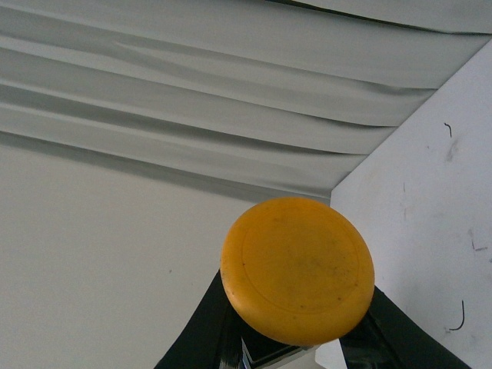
(1) how wide the yellow button is? Roughly is fine.
Solution: 4 cm.
(2) Range to the yellow button? Roughly is fine.
Solution: 7 cm.
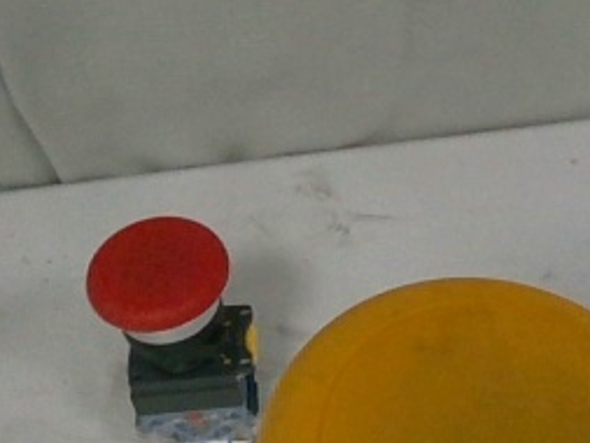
(3) how wide the red-capped button is? Roughly is fine.
Solution: 4 cm.
(4) Range to the red-capped button? Roughly is fine.
Solution: 24 cm.
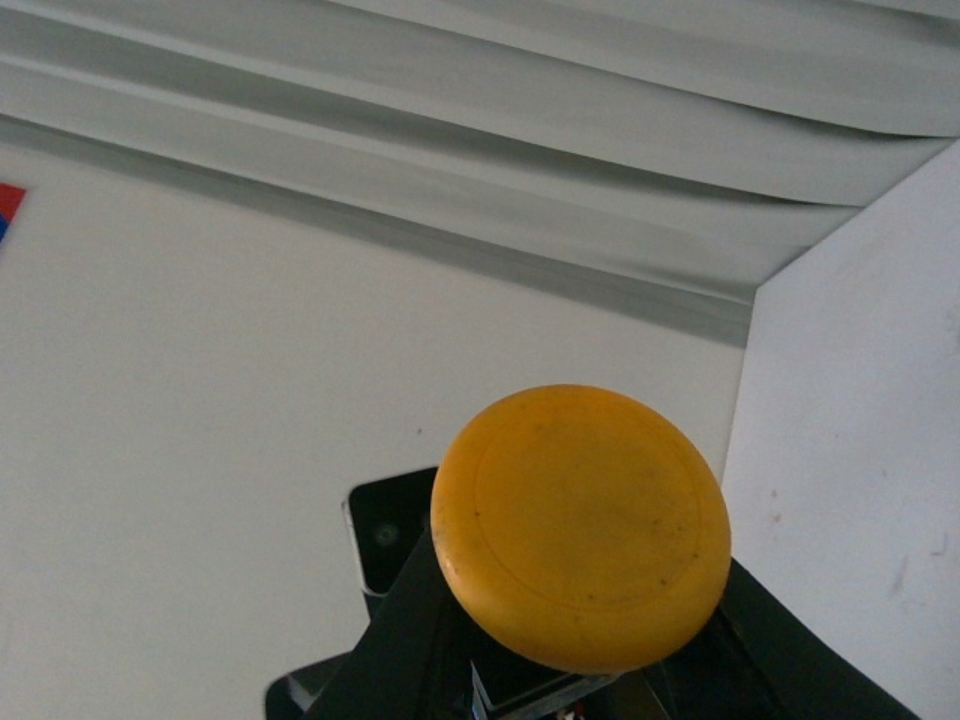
(5) Range to the yellow button? Roughly is fine.
Solution: 7 cm.
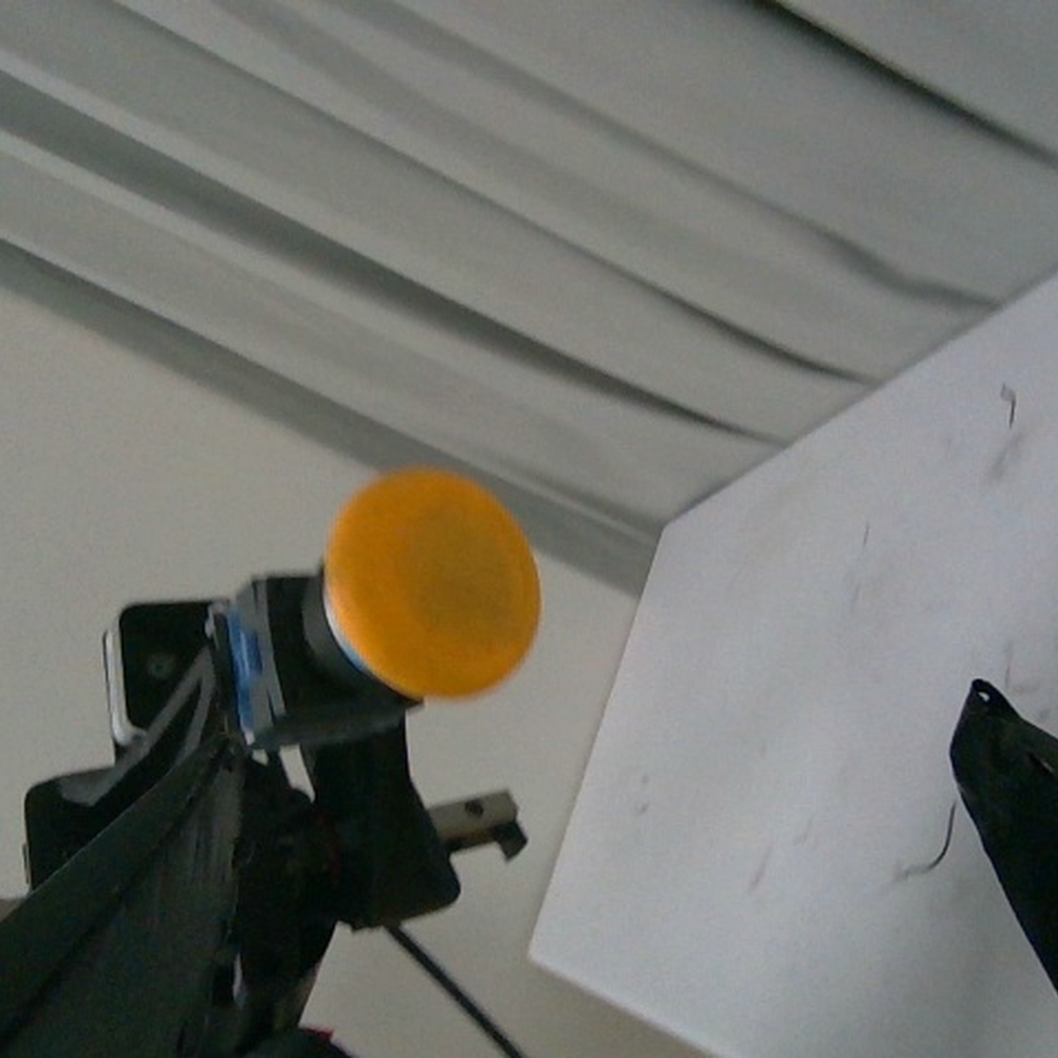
(6) Range to the yellow button? Roughly is fine.
Solution: 14 cm.
